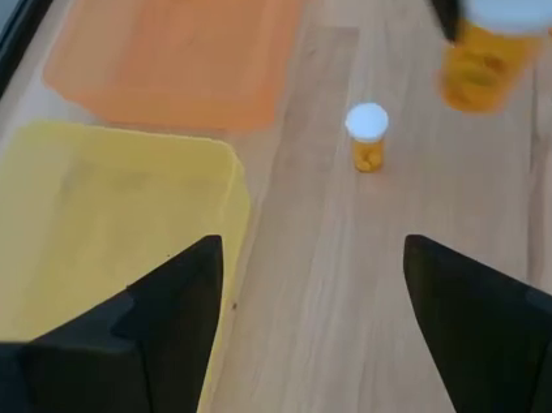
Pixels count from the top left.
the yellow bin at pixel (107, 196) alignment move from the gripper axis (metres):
0.155 left, then 0.077 down
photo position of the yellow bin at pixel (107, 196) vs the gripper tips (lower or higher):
higher
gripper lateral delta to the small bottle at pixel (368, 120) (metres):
0.047 right
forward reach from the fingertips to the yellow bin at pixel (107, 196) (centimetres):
23.4
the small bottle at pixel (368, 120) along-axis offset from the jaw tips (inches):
6.7
